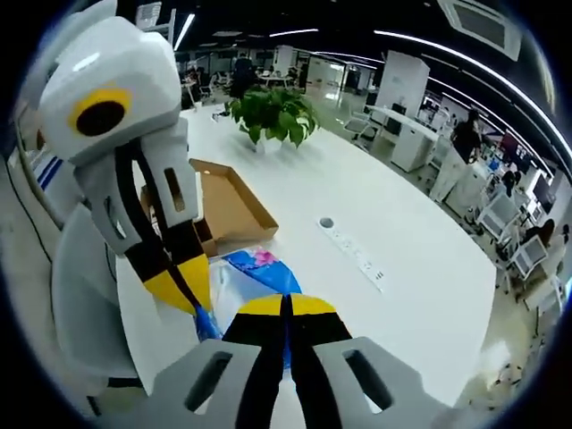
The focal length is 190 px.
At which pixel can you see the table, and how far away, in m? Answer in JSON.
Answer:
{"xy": [393, 241], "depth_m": 0.501}

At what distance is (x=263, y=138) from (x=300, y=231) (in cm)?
44.3

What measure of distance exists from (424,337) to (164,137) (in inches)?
22.30

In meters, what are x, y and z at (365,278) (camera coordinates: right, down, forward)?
(0.189, 0.161, 0.408)

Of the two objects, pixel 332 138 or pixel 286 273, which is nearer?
pixel 286 273

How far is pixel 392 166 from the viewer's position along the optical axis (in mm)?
2704

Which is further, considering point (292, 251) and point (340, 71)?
point (340, 71)

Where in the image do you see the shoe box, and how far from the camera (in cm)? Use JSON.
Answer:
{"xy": [228, 201], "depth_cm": 49.3}

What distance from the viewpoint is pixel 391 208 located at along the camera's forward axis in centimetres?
61.7

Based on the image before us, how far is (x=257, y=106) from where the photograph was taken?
0.594 m

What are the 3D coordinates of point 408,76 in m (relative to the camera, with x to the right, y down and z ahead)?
(3.231, -3.584, 3.226)

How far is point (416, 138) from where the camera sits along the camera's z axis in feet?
7.289

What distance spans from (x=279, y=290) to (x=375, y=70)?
6.294 metres

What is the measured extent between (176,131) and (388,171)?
3.122 feet

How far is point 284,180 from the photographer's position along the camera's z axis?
2.164 feet

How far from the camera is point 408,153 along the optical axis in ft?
7.931

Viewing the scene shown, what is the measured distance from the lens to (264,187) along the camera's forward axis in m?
0.621

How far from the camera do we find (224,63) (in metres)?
4.631

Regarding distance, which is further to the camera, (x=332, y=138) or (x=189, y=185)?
(x=332, y=138)
